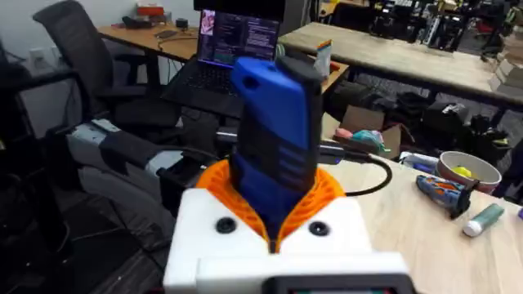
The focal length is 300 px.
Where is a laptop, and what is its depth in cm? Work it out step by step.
Position in the image: (237, 36)
Opposite edges: (204, 111), (245, 16)
Apparent size = √((245 - 204)² + (111 - 16)²) = 103 px
Real size ≈ 37.2 cm
Depth = focal length · real size / apparent size = 300 · 37.2 / 103 = 108.3 cm
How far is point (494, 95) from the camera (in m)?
1.713
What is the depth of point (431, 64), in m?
2.106
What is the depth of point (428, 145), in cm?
231.5
